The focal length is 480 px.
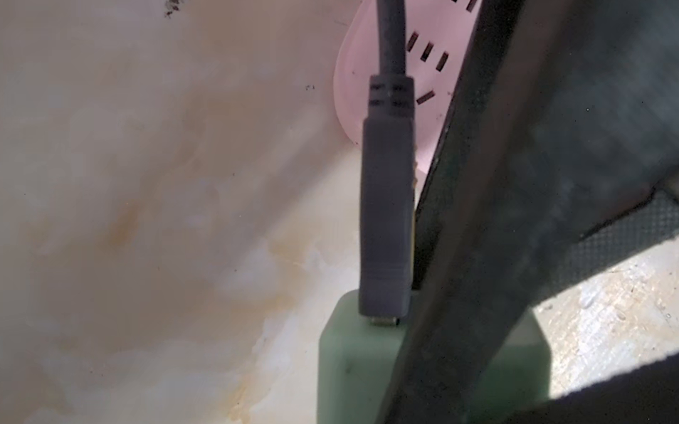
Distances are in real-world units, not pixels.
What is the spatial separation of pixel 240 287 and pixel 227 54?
83 millimetres

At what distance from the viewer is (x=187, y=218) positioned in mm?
186

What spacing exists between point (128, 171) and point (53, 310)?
50 millimetres

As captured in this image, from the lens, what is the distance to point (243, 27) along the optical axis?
0.632ft

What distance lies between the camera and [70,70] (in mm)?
188

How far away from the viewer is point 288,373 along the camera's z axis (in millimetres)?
184

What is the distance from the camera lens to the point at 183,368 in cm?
18.2

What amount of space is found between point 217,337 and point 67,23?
119 millimetres

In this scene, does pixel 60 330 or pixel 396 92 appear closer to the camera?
pixel 396 92

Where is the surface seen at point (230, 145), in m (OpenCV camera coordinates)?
(-0.039, -0.024, 0.189)

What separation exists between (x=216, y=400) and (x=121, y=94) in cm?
10.9

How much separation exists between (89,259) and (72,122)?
0.150ft

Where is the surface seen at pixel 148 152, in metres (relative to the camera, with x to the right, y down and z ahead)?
(-0.067, -0.021, 0.187)

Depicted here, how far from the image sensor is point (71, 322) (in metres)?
0.182

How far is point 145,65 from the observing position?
0.621ft

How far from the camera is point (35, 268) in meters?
0.182

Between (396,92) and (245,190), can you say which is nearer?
(396,92)

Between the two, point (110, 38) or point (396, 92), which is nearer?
point (396, 92)

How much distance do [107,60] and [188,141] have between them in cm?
3.9

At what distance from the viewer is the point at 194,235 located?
186mm

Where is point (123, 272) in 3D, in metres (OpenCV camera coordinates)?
(-0.073, 0.020, 0.184)
